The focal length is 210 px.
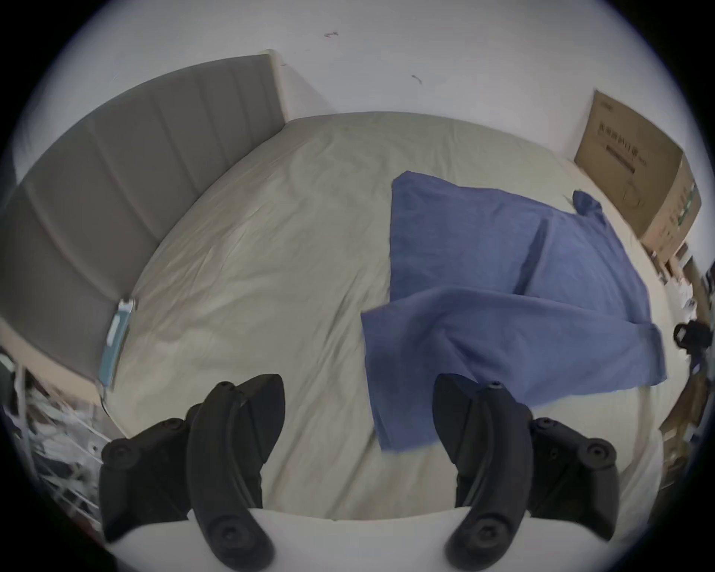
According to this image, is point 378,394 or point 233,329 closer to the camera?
point 378,394

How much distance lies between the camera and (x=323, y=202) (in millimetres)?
317

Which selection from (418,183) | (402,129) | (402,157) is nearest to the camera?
(418,183)

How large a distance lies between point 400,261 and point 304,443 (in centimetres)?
21.1

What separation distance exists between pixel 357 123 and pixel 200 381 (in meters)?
0.811

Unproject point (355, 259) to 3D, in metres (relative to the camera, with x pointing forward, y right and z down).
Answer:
(0.249, -0.002, -0.033)

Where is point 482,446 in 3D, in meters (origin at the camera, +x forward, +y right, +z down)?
(0.052, 0.044, 0.056)

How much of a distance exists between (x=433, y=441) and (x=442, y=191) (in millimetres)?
355

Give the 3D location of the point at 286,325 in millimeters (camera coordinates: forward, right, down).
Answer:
(206, -73, 39)

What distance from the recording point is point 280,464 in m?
0.129

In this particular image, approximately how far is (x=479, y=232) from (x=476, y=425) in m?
0.274

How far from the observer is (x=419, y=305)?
0.643ft

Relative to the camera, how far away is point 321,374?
17.7cm

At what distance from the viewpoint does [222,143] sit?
42.9 cm

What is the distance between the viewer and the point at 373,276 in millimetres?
233

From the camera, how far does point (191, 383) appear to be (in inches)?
6.56

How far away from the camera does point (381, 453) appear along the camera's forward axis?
0.449 feet

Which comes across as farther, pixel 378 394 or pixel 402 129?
pixel 402 129

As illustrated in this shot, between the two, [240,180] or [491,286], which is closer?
[491,286]

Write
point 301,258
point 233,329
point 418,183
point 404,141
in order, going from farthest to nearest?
point 404,141 > point 418,183 > point 301,258 > point 233,329

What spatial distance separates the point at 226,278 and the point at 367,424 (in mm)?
240

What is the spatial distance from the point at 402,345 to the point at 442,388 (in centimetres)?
8.9

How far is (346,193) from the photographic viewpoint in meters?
0.328
